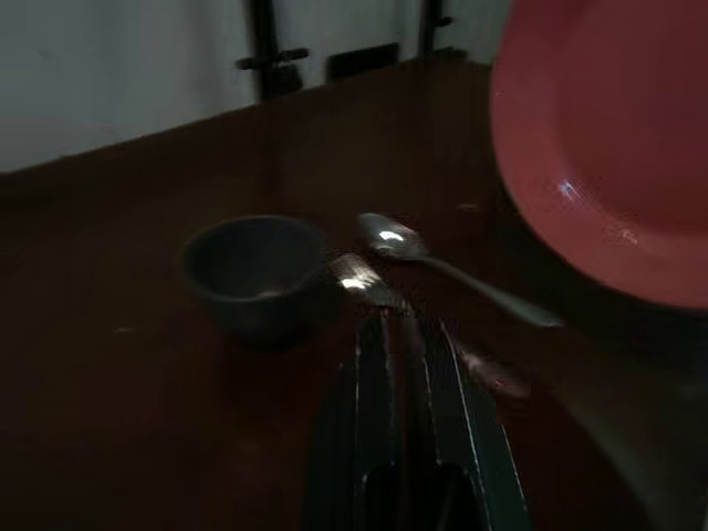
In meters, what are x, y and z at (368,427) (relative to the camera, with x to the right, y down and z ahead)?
(0.002, 0.026, 0.072)

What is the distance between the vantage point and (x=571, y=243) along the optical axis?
0.820ft

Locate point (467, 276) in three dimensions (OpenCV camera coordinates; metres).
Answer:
(0.091, 0.009, 0.383)

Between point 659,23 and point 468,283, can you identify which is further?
point 468,283

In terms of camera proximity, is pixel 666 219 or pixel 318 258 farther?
pixel 318 258

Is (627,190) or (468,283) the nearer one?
(627,190)

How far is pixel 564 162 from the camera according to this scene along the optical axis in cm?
25.1

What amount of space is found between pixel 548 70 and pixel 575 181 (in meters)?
0.062

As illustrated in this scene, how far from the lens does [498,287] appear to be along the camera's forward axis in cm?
37.0

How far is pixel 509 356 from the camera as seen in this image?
315mm

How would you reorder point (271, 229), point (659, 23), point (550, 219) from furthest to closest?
point (271, 229), point (550, 219), point (659, 23)

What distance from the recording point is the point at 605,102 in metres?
0.227

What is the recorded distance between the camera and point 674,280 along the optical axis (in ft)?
0.717

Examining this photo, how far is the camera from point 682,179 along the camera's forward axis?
21.4 centimetres

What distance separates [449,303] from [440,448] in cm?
29.6

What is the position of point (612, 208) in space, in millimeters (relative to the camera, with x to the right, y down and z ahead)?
(134, -30, 240)

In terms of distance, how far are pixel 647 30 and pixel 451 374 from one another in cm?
21.3

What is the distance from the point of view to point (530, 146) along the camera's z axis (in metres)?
0.259

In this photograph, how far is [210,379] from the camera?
0.983 feet

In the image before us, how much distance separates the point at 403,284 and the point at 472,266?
67 mm

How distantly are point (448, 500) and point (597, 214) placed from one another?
0.731 ft

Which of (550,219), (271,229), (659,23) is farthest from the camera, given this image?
(271,229)

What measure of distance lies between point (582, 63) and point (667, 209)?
0.278 ft
